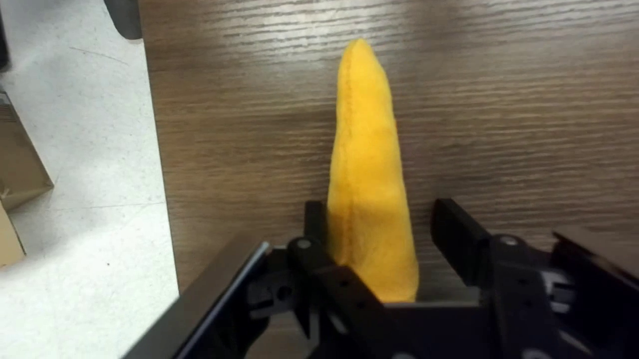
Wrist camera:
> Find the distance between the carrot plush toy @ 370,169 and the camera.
146 mm
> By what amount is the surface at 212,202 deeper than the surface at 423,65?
25 mm
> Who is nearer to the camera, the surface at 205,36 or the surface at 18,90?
The surface at 205,36
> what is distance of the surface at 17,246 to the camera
820 mm
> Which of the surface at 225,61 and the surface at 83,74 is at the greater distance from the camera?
The surface at 83,74
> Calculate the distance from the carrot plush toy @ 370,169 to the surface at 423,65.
55 mm
